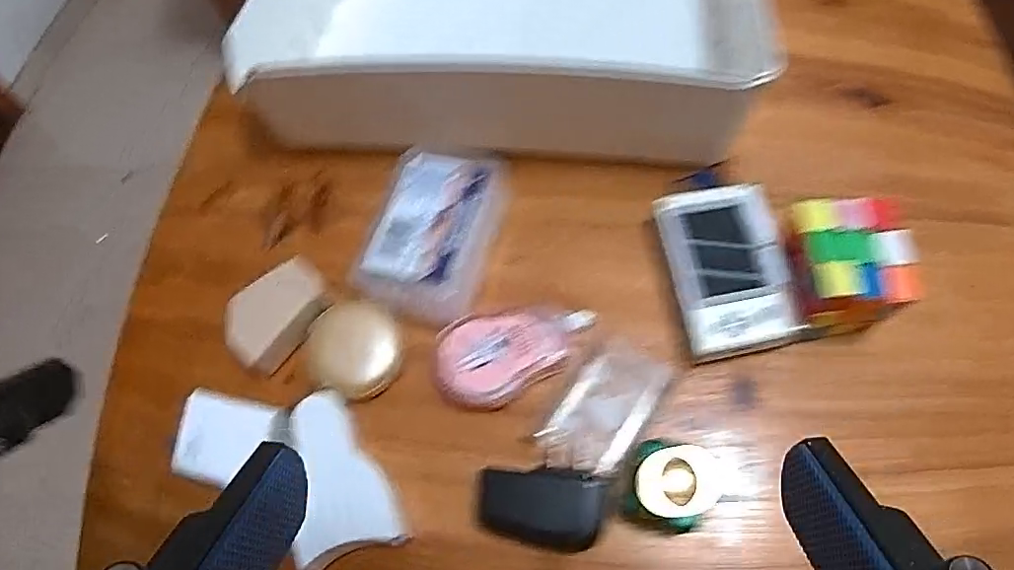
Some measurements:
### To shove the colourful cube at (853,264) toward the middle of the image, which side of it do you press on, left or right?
right

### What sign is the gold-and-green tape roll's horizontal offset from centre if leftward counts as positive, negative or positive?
negative

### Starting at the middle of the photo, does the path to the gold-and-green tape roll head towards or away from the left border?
away from

